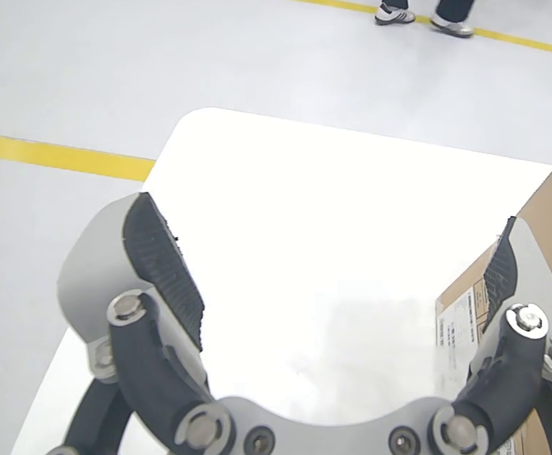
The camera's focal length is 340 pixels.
<question>What is the true 3D distance from the surface at x=181, y=215 to the surface at x=402, y=402? Answer in a sentence.</question>
<answer>The surface at x=402, y=402 lies at a distance from the surface at x=181, y=215 of about 34.1 centimeters.</answer>
<question>What is the true 3D distance from the surface at x=115, y=190 to the surface at x=221, y=222? Answer in a sentence.</question>
<answer>The surface at x=221, y=222 lies at a distance from the surface at x=115, y=190 of about 93.3 centimeters.</answer>
<question>What is the true 3D distance from the surface at x=37, y=121 to the surface at x=133, y=251? Answer in a sentence.</question>
<answer>The surface at x=133, y=251 lies at a distance from the surface at x=37, y=121 of about 164.5 centimeters.</answer>
